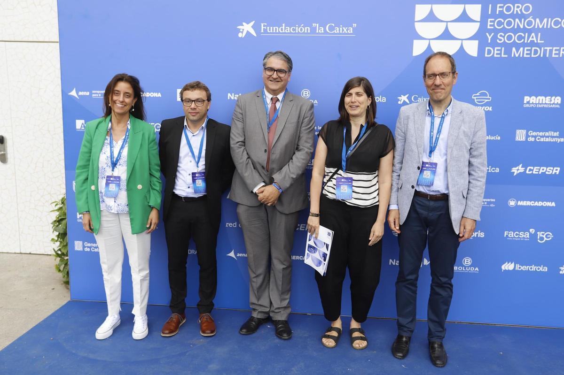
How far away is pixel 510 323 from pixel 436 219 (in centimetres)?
135

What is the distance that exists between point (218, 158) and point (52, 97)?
98.6 inches

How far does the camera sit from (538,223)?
2.86 metres

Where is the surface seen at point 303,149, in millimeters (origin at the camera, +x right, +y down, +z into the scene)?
(149, -263, 2629)

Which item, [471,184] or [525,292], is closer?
[471,184]

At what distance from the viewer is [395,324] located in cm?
297

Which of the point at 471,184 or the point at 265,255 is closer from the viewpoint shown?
the point at 471,184

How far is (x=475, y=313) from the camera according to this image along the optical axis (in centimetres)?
301

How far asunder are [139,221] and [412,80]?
7.14 ft

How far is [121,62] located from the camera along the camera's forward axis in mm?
3014

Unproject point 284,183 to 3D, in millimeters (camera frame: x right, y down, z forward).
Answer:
(14, -25, 2586)

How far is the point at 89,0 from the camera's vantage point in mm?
2955

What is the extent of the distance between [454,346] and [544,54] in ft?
7.02

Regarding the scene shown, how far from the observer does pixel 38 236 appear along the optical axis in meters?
4.33

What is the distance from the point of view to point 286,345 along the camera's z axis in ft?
8.69

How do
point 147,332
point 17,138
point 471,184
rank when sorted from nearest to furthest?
1. point 471,184
2. point 147,332
3. point 17,138

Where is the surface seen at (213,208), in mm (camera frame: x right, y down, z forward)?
(-483, 145, 2709)

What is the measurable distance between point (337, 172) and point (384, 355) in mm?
1248

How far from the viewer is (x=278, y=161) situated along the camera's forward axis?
2.63m

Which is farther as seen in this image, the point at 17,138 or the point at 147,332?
the point at 17,138

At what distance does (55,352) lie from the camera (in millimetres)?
2514

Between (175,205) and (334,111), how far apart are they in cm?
136

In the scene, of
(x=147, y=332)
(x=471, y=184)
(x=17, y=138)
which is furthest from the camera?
(x=17, y=138)
